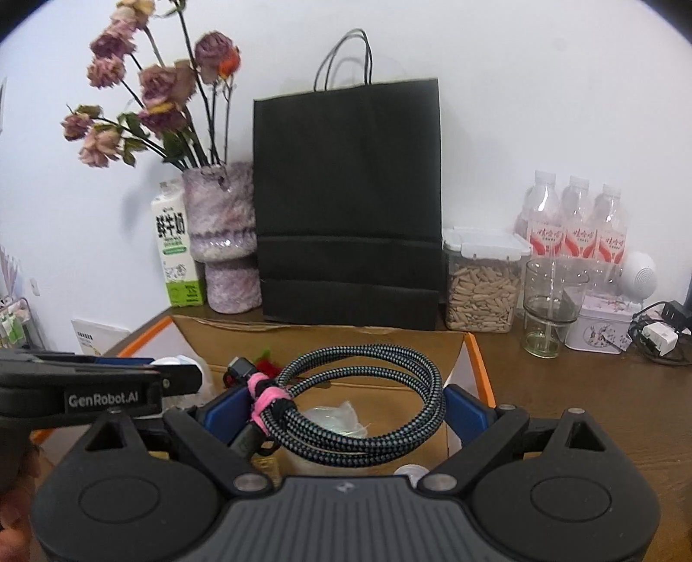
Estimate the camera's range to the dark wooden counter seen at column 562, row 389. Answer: Looks like 29.5 centimeters.
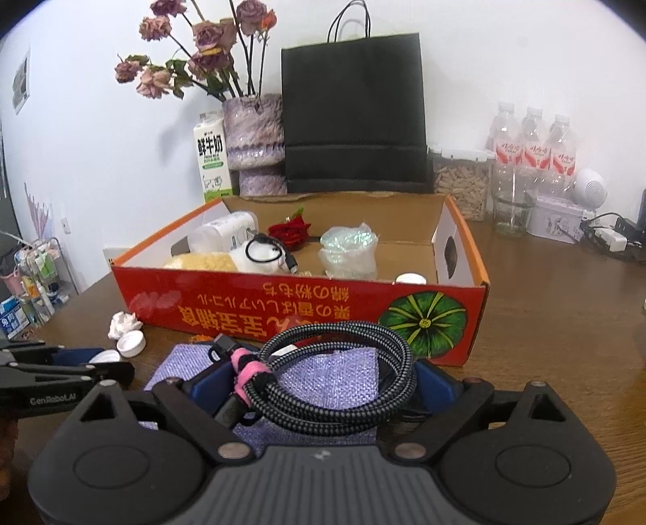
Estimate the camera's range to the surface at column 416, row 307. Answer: Looks like 18.2 centimeters.
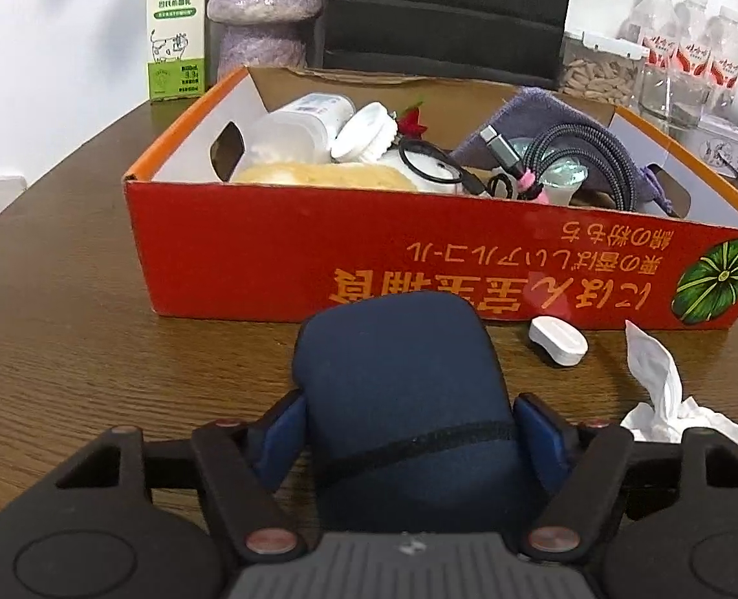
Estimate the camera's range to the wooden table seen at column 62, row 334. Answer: Looks like 20.5 centimeters.
